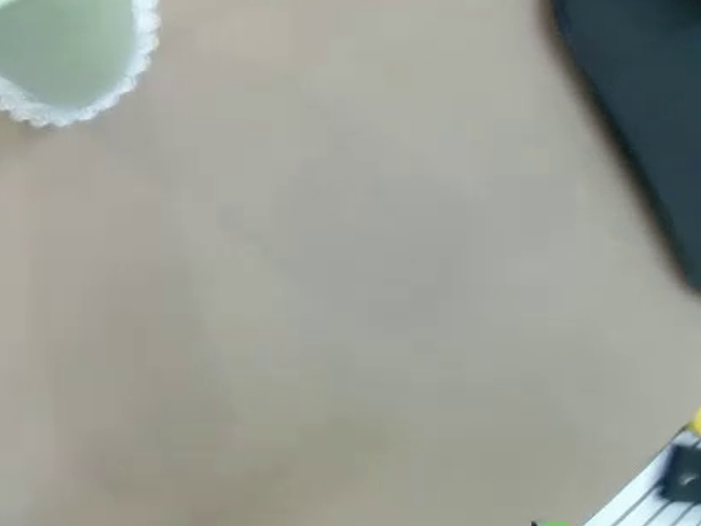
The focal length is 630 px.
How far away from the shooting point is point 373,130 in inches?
12.73

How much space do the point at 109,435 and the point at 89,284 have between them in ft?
0.252

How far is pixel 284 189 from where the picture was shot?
314mm

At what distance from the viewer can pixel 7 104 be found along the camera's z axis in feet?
0.919

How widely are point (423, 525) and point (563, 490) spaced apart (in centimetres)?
9.4

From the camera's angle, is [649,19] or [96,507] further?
[649,19]

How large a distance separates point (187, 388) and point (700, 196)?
335mm

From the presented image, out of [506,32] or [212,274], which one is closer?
[212,274]

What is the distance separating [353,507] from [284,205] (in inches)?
6.55

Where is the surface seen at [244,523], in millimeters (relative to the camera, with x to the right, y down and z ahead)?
(-57, 137, 310)

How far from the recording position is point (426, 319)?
0.332 meters

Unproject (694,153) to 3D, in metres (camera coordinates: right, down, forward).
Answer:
(0.224, -0.077, 0.365)

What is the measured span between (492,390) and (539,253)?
82mm

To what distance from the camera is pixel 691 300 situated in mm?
373

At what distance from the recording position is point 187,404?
0.997 ft

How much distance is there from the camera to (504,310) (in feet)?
1.122

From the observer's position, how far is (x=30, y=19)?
0.519 ft

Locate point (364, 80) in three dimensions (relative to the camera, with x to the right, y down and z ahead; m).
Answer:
(0.007, -0.096, 0.322)

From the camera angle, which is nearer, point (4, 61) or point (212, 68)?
point (4, 61)

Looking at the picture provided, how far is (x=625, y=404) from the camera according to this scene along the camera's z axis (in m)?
0.363

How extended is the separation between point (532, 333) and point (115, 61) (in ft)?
0.856

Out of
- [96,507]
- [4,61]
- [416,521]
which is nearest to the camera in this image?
[4,61]

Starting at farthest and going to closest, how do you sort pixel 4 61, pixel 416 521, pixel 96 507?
pixel 416 521
pixel 96 507
pixel 4 61
